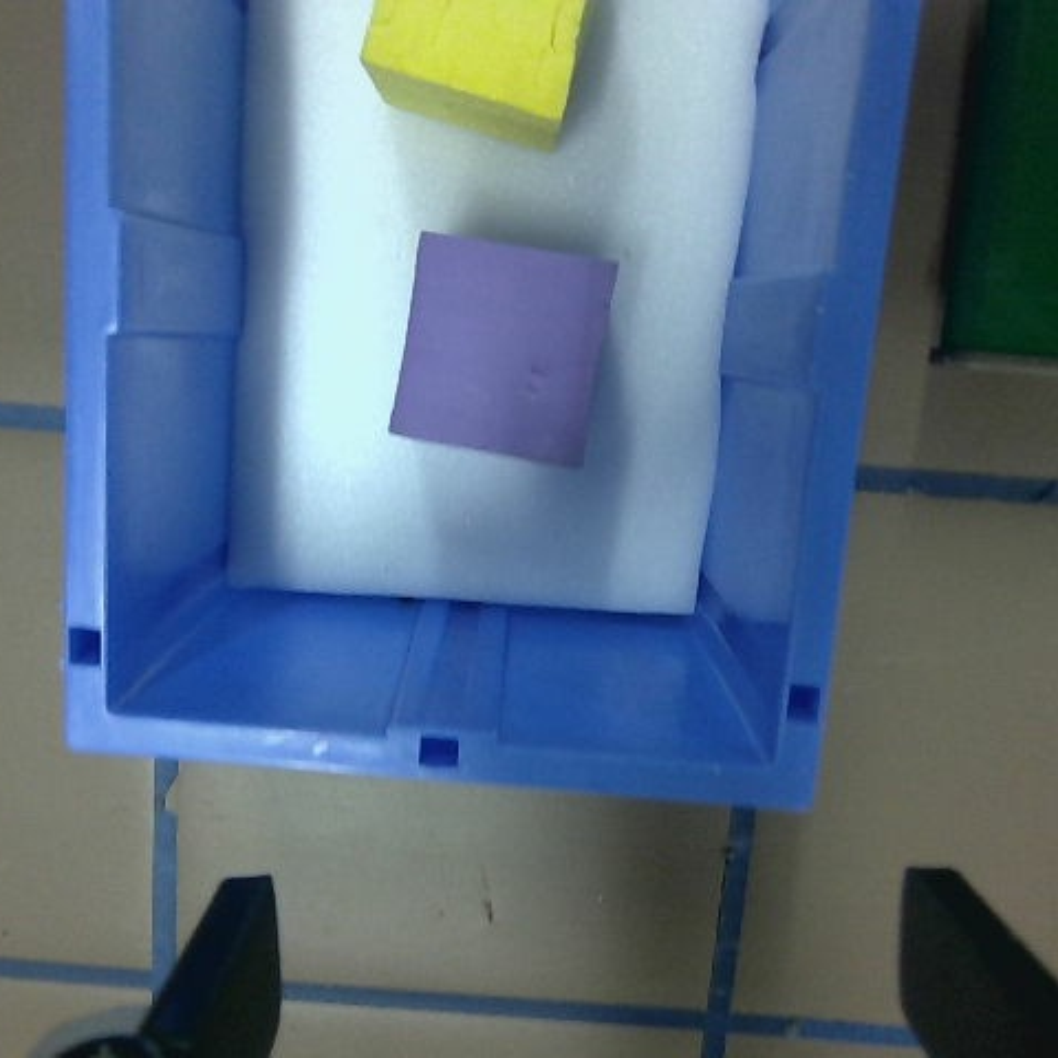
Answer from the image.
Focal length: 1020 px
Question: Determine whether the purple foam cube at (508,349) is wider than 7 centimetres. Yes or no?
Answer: no

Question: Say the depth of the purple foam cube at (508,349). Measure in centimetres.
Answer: I'd estimate 29.2 centimetres.

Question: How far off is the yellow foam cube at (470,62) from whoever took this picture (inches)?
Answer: Looks like 11.0 inches.

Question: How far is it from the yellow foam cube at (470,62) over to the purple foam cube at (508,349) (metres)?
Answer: About 0.078 metres apart.

